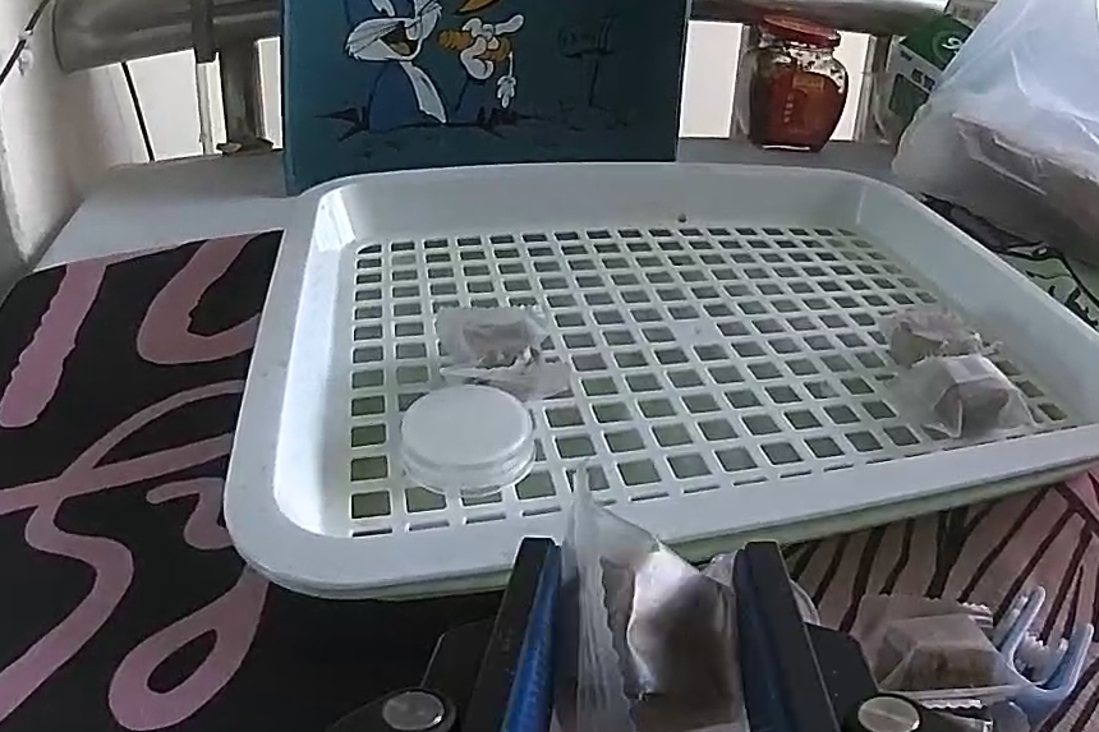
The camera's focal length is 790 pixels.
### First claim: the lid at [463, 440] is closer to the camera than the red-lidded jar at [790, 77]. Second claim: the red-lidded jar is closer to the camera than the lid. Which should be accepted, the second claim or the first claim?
The first claim

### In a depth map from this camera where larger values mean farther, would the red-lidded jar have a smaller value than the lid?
No

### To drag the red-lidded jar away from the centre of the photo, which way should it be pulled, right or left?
Right

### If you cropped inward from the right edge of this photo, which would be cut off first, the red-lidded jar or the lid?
The red-lidded jar

